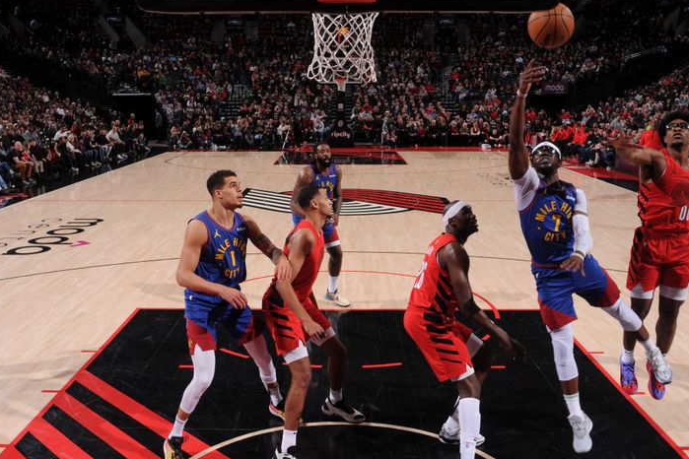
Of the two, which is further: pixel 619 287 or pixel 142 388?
pixel 619 287

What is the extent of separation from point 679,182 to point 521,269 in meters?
3.87

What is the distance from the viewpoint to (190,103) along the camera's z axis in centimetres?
2678

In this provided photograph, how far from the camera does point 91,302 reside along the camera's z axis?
6.99 m

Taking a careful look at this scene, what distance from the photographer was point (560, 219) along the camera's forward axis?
4222 mm

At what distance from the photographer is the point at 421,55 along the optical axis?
99.3 feet

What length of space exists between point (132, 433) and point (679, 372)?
4199 millimetres

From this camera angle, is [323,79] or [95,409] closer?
[95,409]

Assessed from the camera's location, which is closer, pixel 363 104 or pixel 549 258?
pixel 549 258

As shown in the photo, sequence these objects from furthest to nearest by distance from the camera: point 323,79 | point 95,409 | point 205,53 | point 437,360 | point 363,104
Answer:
point 205,53
point 363,104
point 323,79
point 95,409
point 437,360

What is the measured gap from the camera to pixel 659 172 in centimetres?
461

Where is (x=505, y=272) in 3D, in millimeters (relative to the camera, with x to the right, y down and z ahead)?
(1971, 527, 8263)

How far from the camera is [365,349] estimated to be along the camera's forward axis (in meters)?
5.77

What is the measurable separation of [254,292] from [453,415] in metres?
3.63

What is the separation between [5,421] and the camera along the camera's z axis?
4.48 metres

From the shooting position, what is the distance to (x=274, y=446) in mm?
4173

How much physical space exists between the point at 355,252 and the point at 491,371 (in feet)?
13.6

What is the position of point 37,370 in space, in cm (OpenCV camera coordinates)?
(-247, 114, 530)

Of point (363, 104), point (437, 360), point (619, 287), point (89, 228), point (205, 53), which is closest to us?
point (437, 360)

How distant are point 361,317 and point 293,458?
2822 millimetres

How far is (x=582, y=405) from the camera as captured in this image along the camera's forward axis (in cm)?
478

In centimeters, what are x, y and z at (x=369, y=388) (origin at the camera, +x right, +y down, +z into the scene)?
(18, 120, 502)

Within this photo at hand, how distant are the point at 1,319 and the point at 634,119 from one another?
19.0 m
